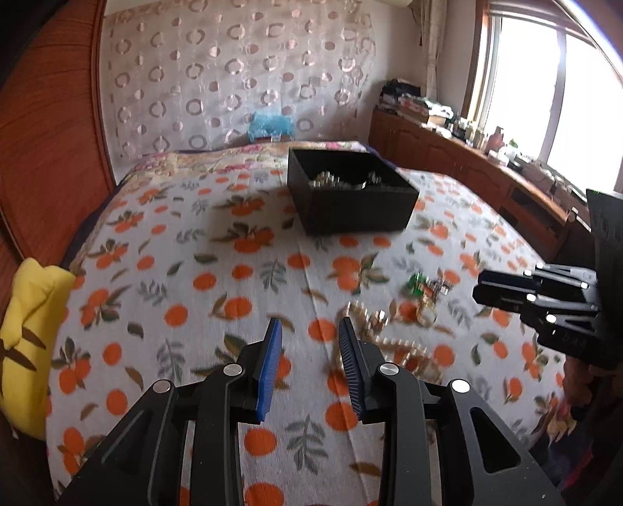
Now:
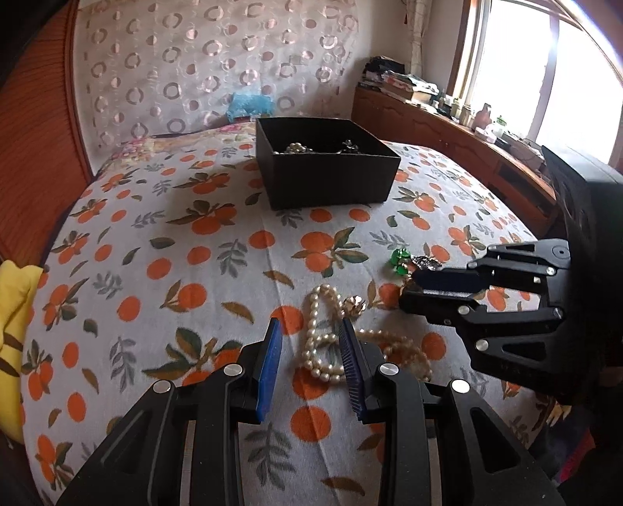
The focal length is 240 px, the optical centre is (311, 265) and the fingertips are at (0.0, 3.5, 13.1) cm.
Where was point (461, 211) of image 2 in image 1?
[472, 238]
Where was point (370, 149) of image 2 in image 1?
[392, 182]
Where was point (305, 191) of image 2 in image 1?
[336, 220]
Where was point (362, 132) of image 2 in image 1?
[385, 166]
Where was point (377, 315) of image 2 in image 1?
[397, 328]
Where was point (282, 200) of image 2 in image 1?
[315, 226]
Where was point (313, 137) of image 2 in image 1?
[340, 168]
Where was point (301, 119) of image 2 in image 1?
[331, 152]
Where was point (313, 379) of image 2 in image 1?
[344, 379]
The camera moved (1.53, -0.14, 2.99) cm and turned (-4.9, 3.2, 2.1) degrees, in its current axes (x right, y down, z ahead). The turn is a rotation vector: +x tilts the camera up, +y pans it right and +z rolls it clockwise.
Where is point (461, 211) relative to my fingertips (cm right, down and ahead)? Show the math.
Match in image 1: (472, 238)
Lens distortion: too large to triangulate
Depth by eye ≈ 27.2 cm
Right of the camera ≈ 20.3 cm
Down from the camera ≈ -7.2 cm
From the fingertips = (right, down, depth) - fingertips = (20.3, -7.2, 27.2) - (0.0, 3.5, 13.1) = (20.3, -10.7, 14.1) cm
Would the fingertips close on that exact spot? no
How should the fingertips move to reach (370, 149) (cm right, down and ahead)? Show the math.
Match in image 1: (392, 182)
Lens distortion: too large to triangulate
Depth by eye ≈ 25.0 cm
Right of the camera ≈ 6.9 cm
Down from the camera ≈ -13.4 cm
From the fingertips = (right, down, depth) - fingertips = (6.9, -13.4, 25.0) - (0.0, 3.5, 13.1) = (6.9, -16.9, 11.9) cm
Would the fingertips close on that exact spot? no
